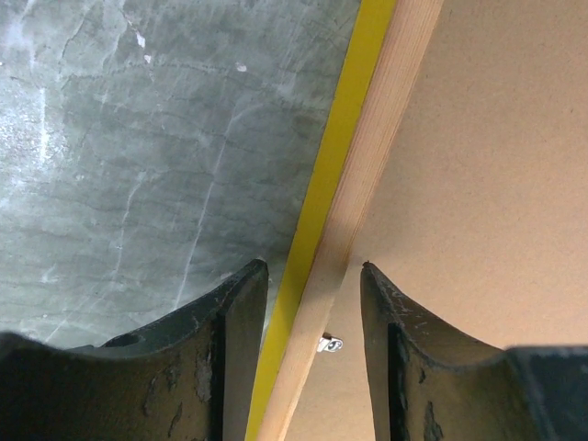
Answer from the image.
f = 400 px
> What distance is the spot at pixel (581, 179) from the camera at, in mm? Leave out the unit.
181
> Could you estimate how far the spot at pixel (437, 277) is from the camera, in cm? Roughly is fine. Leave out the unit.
19
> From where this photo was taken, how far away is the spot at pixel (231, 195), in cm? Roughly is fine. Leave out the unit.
14
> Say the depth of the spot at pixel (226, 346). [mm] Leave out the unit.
88
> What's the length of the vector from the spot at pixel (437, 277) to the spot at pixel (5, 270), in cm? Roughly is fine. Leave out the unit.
17
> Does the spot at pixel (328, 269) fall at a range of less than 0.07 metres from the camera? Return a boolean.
False
